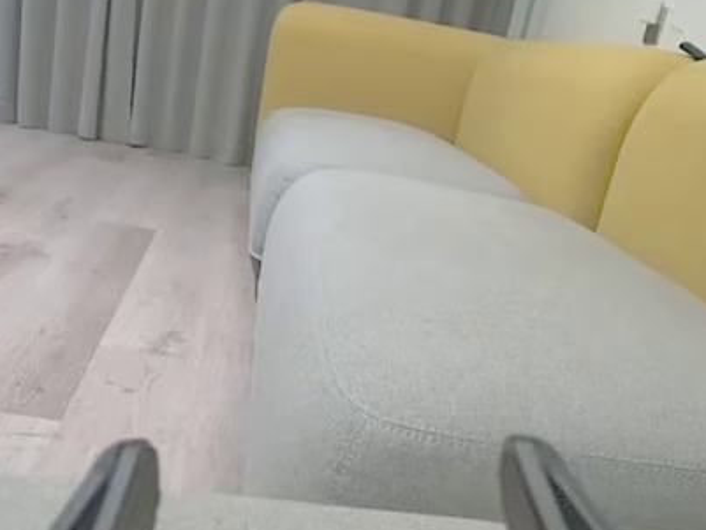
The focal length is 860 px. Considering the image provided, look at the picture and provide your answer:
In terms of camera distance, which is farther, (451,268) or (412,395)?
(451,268)

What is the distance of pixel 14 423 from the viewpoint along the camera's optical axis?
1.145 m

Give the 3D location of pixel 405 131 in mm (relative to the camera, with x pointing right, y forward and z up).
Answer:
(151, 2574, 376)

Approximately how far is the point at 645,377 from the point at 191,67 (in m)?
3.066

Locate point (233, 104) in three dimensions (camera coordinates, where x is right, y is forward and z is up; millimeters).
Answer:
(-480, 3569, 630)

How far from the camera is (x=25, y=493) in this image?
35.1 centimetres

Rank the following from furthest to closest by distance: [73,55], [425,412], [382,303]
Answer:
[73,55]
[382,303]
[425,412]

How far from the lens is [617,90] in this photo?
1.689 m

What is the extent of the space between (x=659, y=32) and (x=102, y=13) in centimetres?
210.8

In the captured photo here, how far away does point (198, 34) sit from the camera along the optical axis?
3.491 m

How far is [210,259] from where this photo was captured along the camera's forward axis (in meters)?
2.119

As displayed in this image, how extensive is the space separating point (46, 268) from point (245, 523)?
5.177ft

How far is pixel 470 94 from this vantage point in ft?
8.836

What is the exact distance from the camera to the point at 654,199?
1453 millimetres

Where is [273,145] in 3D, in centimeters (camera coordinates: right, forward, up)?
(-19.2, 214.5, 28.3)

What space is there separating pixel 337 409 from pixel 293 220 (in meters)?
0.667

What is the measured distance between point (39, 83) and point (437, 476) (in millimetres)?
3254

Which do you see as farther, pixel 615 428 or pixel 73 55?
pixel 73 55

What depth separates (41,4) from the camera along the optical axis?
3391mm

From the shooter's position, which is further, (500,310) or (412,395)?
(500,310)

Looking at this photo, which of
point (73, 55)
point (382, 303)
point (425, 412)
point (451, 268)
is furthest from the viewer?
point (73, 55)

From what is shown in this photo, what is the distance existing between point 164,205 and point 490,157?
95.7 centimetres

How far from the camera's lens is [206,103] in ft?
11.670
